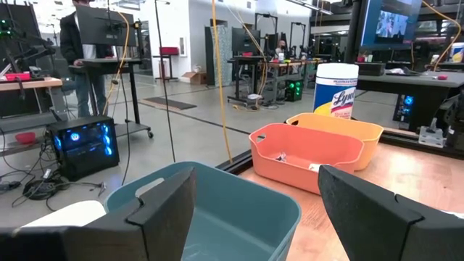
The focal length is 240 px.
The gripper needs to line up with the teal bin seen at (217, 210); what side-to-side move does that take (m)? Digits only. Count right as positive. -0.036
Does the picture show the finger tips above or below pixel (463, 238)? above
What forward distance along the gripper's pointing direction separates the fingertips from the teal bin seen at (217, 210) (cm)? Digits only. 18.7
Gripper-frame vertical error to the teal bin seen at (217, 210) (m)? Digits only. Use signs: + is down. 0.169
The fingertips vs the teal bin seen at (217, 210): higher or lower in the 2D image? higher
